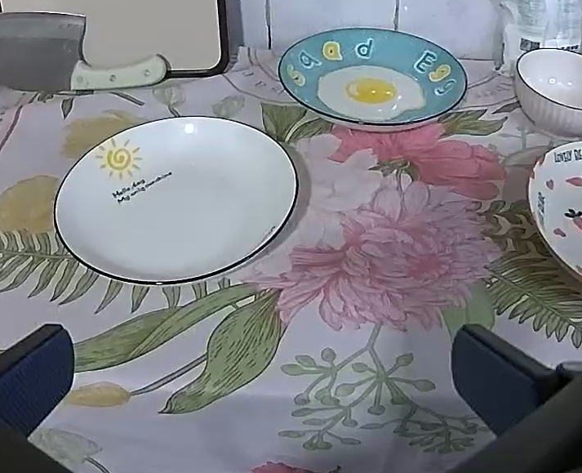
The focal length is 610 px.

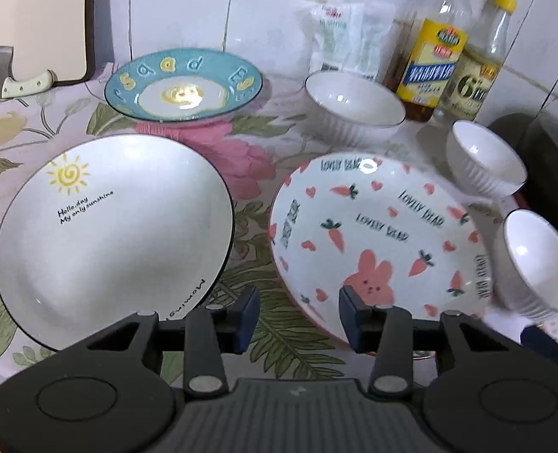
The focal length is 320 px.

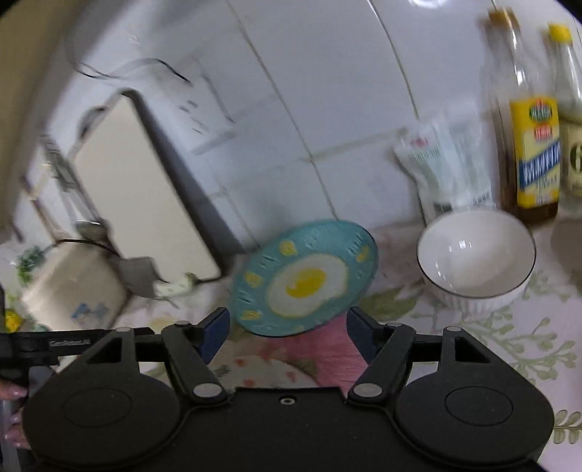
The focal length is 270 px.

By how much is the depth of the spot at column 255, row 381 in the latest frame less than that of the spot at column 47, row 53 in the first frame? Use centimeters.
41 cm
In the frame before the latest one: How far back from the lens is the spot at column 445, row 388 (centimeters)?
about 5 cm
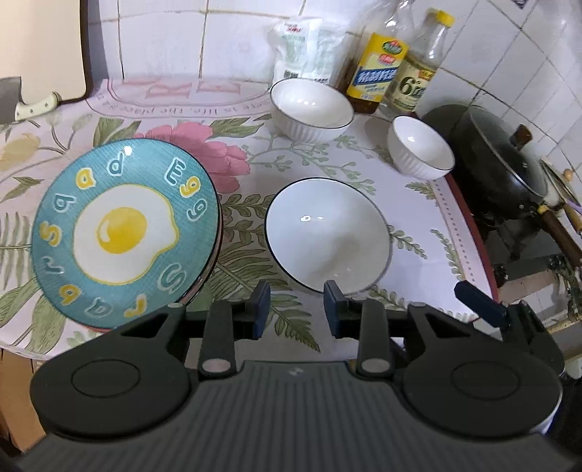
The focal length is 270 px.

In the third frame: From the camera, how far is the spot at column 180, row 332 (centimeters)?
about 9 cm
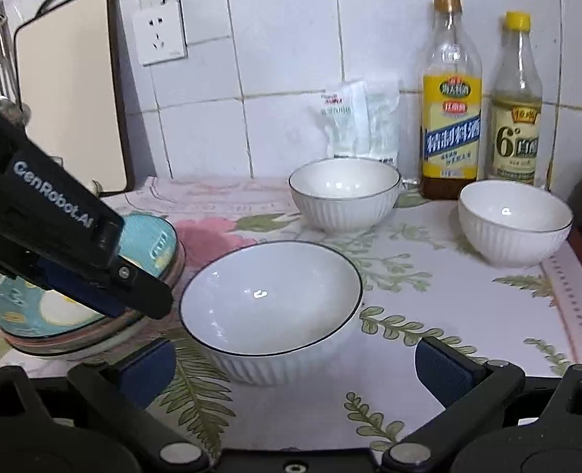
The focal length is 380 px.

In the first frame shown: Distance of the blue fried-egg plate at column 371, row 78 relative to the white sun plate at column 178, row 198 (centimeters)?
about 27 cm
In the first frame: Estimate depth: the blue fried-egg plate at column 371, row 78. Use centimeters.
about 67 cm
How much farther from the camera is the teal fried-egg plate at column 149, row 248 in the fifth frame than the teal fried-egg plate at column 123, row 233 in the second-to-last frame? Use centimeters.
15 cm
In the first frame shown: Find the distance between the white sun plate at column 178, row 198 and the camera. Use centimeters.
about 56 cm
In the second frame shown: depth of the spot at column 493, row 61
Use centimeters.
about 34 cm
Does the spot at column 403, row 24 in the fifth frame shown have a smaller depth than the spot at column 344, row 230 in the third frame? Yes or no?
no
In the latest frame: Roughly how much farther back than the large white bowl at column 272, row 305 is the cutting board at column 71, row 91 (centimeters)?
about 26 cm
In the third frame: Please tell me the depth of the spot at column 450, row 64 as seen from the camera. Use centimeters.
about 21 cm
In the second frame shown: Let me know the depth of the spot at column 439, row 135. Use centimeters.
about 43 cm
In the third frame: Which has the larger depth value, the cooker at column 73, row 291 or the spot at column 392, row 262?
the cooker at column 73, row 291
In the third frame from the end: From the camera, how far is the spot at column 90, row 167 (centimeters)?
about 42 cm
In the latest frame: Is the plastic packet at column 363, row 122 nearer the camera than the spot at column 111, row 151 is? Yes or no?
yes
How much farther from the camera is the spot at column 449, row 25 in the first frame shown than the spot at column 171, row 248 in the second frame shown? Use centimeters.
45 cm
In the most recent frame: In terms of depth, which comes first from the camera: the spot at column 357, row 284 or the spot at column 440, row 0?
the spot at column 357, row 284
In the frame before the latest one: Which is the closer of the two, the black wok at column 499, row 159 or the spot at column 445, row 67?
the black wok at column 499, row 159
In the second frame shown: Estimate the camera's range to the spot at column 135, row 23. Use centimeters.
about 37 cm
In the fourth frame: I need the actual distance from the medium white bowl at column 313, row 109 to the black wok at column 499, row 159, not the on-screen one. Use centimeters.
about 33 cm
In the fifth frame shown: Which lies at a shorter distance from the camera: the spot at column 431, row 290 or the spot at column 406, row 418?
the spot at column 406, row 418
